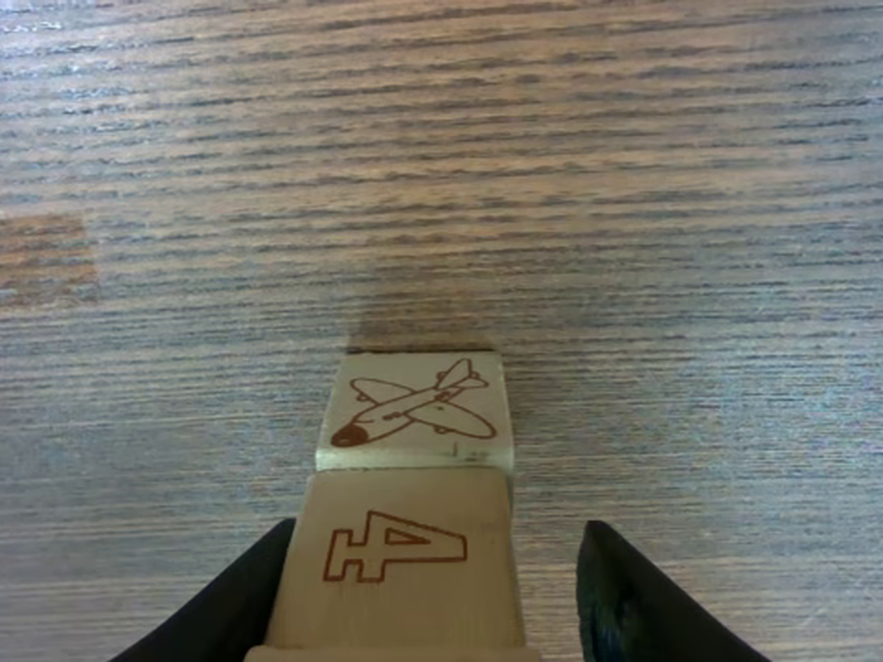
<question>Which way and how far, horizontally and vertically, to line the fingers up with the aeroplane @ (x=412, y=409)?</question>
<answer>0.5 cm to the left and 1.9 cm up</answer>
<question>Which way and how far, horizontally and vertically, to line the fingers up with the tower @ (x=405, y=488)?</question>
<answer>0.5 cm to the left and 1.5 cm up</answer>
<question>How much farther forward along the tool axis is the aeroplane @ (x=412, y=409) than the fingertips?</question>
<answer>1.1 cm</answer>
